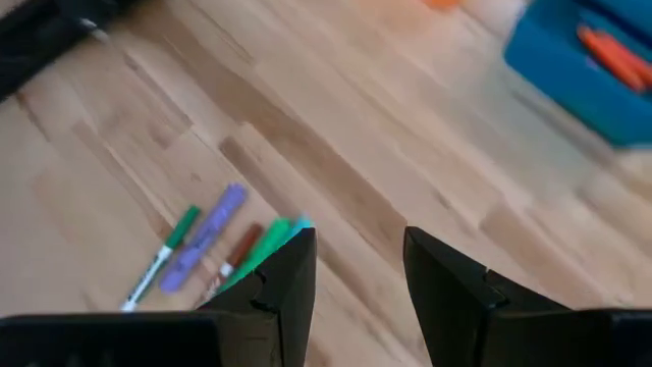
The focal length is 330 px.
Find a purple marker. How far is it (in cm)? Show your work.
Location: (234, 195)
Edges: (165, 292), (241, 185)
Span in the image = sqrt((241 - 165)^2 + (292 - 185)^2) = 131 px
Actual span ≈ 12.6 cm
Distance from the camera = focal length * actual span / span in the image = 330 * 12.6 / 131 = 31.7 cm
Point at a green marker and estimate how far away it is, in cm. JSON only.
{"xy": [175, 238], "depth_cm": 33.3}
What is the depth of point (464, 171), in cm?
33.9
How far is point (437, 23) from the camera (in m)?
0.379
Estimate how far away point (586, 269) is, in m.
0.313
